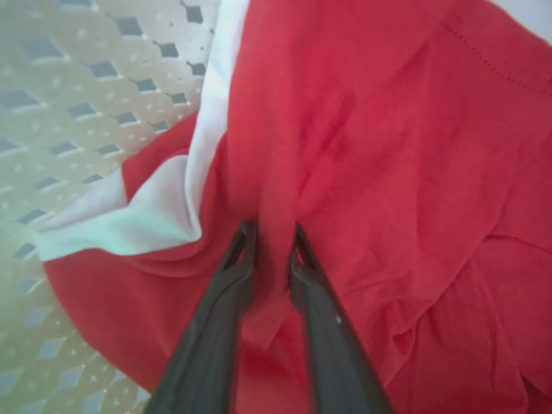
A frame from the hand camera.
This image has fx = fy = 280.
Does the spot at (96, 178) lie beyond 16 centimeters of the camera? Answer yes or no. No.
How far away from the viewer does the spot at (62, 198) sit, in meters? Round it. Somewhere near 0.10 meters.
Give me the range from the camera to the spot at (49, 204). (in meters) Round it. About 0.10 meters from the camera.
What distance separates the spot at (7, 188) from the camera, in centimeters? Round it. That's 8 centimeters.
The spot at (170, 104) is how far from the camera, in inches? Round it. Its depth is about 5 inches.
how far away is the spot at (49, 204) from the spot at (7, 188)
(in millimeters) roughly 19 millimeters
